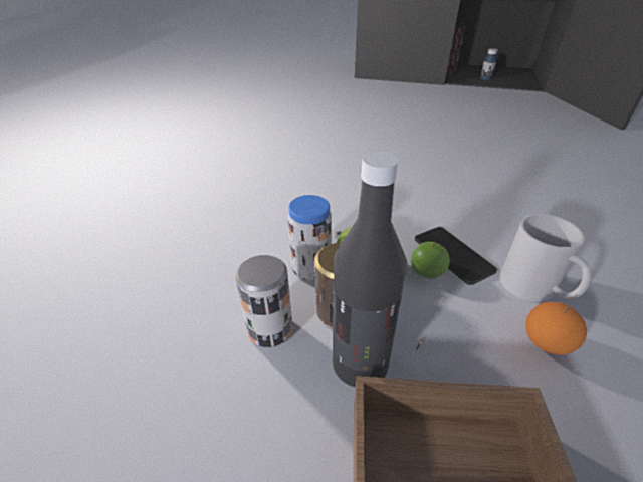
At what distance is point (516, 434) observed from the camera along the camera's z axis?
0.43 metres

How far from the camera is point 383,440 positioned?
0.42 metres

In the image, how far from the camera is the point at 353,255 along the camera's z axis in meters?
0.36

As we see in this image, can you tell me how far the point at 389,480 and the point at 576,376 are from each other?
28.7 centimetres

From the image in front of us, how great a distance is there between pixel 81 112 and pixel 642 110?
1820 mm

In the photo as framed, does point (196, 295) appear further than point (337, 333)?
Yes

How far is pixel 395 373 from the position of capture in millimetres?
491

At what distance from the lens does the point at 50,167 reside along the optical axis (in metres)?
0.94

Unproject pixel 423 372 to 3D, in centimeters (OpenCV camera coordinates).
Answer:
(13.5, 17.3, 49.2)

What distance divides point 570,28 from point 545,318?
117.9 cm

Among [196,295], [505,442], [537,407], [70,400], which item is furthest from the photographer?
[196,295]

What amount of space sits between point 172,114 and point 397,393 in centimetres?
113.4

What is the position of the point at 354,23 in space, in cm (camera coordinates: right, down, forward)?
(21.1, -140.6, 241.0)

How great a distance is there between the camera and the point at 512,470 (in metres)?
0.40

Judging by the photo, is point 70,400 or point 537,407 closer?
point 537,407

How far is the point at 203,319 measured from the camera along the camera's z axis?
563mm

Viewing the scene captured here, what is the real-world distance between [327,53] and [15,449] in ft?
6.03

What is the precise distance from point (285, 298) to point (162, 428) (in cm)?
20.8

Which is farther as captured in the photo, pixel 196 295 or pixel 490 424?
pixel 196 295

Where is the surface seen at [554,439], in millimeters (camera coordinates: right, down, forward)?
(225, 192, 361)

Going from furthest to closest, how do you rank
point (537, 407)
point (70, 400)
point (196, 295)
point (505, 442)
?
point (196, 295)
point (70, 400)
point (505, 442)
point (537, 407)

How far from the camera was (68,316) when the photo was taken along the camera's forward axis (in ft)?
1.87

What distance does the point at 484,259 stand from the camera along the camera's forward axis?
2.125ft
